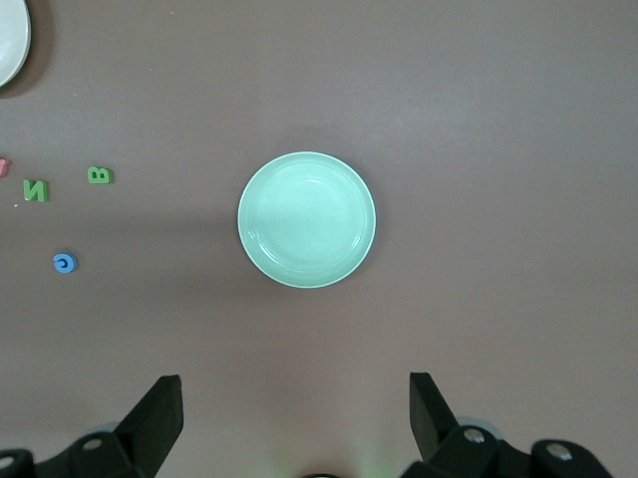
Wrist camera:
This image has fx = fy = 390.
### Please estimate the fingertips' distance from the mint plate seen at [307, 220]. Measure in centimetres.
42.0

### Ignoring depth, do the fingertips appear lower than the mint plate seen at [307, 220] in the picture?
yes

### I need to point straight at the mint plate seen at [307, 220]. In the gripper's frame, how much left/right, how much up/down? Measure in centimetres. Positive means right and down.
[-0.6, -4.2]

